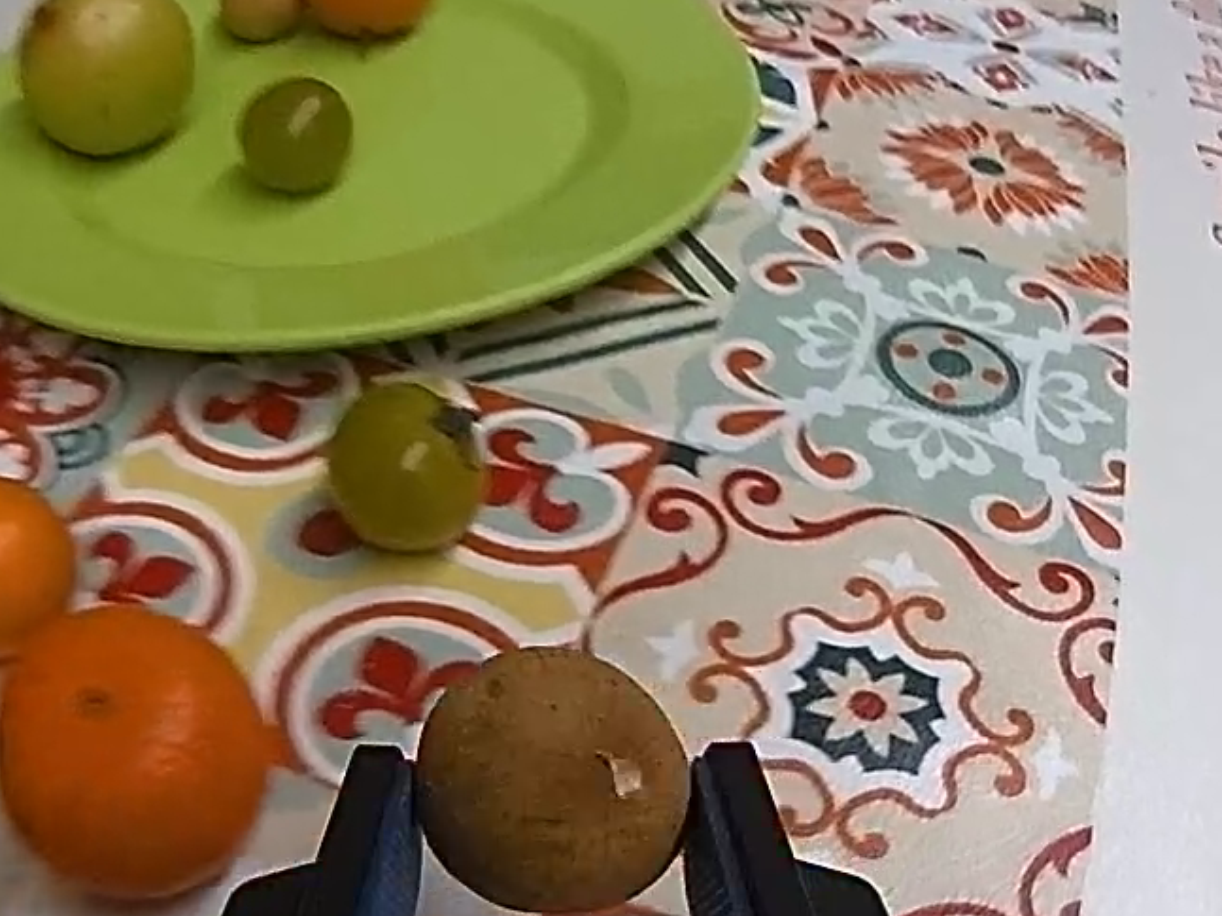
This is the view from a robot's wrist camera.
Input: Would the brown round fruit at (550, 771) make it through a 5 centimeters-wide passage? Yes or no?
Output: yes
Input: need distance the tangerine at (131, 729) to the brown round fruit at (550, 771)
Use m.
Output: approximately 0.066 meters
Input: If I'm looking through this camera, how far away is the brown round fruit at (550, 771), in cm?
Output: approximately 10.8 centimeters
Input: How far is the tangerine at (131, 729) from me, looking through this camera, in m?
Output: approximately 0.143 meters
